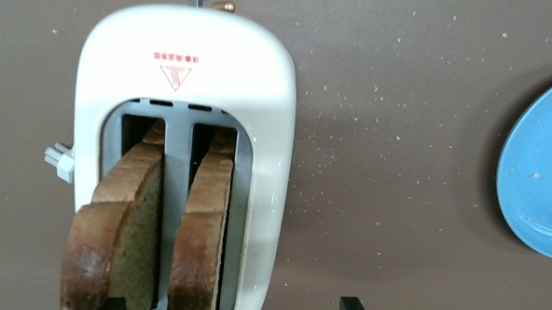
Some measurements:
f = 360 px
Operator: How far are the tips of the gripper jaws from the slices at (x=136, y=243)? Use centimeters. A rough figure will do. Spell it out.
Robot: six centimetres
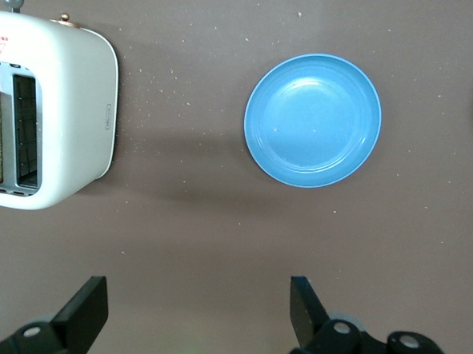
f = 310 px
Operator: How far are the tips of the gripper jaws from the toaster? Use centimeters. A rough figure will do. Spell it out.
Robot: twenty-eight centimetres
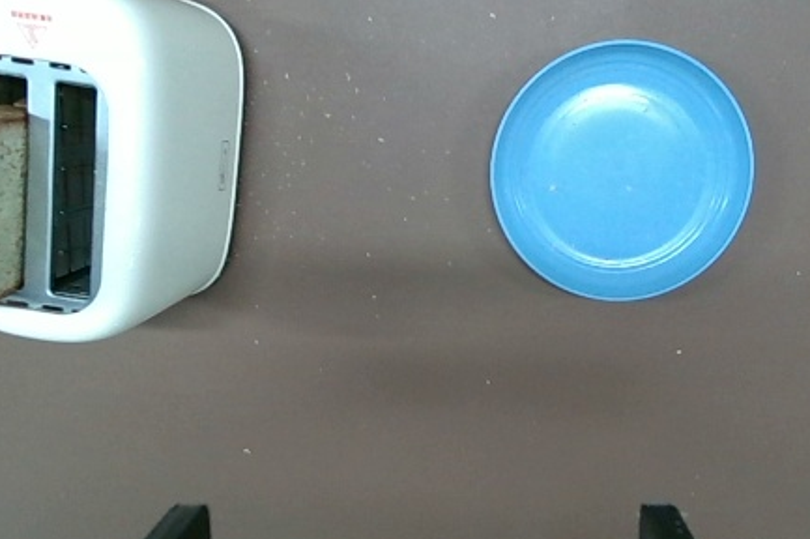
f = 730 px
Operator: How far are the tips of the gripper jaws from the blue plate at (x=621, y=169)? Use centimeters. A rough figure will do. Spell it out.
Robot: forty-four centimetres
